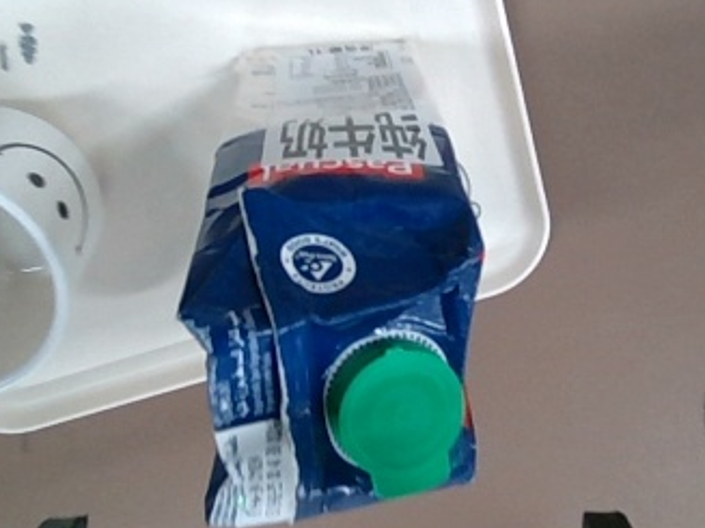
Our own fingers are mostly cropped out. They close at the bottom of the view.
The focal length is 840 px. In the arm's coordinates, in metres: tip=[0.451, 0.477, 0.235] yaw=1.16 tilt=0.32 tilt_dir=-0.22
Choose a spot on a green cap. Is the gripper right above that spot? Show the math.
Green cap: pixel (393, 421)
Going straight down, the gripper lands at: (334, 453)
Error right in the image ≈ 0.013 m
Error up in the image ≈ 0.008 m
Image right, in the arm's axes = (cos(yaw), sin(yaw)) = (cos(1.16), sin(1.16)) = (0.399, 0.917)
Image up, in the arm's axes = (-sin(yaw), cos(yaw)) = (-0.917, 0.399)
Move = error right × image right + error up × image up = 0.013 × (0.399, 0.917) + 0.008 × (-0.917, 0.399) = (-0.002, 0.015) m
Goal = tip + move = (0.451, 0.477) + (-0.002, 0.015) = (0.449, 0.492) m
Length of the move = √((-0.002)² + 0.015²) = 0.015 m
Lined up (within 0.02 m)? 0.015 < 0.02, so yes
